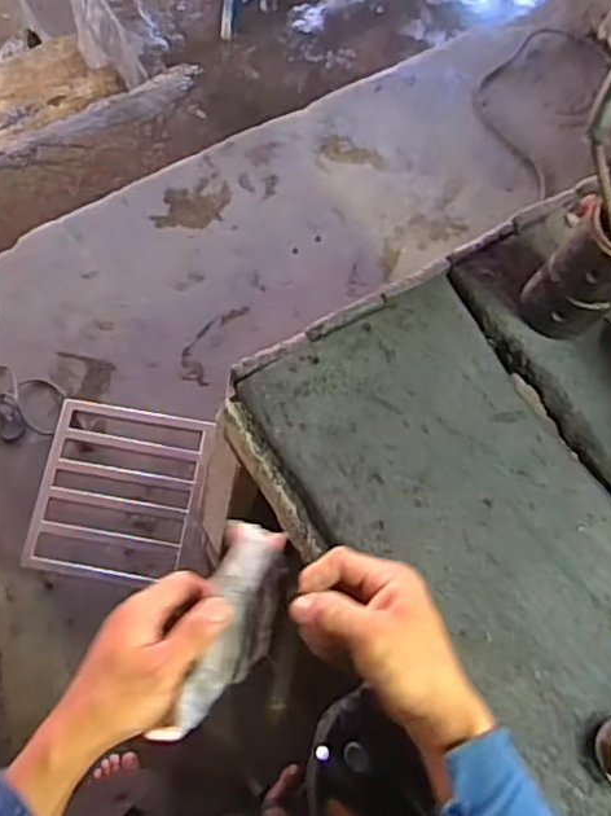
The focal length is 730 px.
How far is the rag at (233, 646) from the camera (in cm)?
56.3
